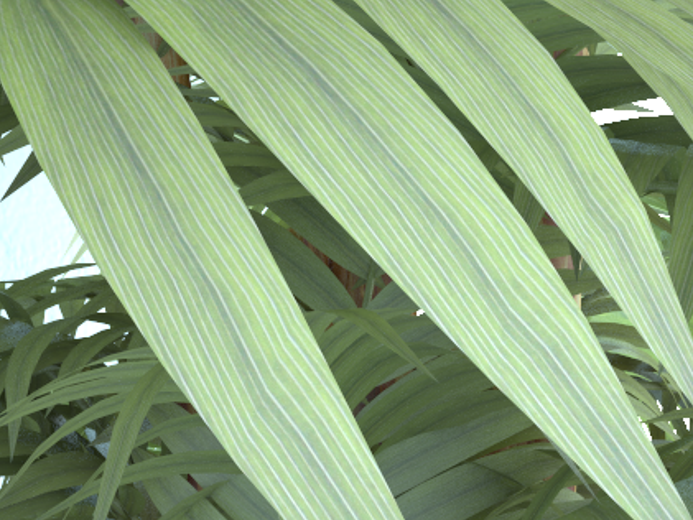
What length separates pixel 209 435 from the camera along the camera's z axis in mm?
456

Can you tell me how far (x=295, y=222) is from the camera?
470mm

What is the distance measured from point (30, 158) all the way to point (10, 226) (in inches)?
46.2

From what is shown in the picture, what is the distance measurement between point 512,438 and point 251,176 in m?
0.12

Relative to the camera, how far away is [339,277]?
53cm

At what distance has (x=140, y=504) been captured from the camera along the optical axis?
54 cm

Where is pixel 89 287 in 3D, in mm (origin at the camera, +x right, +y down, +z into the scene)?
(-94, 10, 535)

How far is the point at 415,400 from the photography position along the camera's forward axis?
1.37 feet

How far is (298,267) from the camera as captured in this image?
0.46 m

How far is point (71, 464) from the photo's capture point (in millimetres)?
490

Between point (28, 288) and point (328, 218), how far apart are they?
0.13m

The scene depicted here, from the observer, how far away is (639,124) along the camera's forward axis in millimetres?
387

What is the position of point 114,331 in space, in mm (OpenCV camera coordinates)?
(-75, 23, 471)

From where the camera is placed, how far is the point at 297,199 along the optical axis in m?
0.47

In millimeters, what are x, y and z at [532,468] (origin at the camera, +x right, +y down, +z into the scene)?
(56, 63, 437)

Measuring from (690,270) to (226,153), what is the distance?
7.4 inches
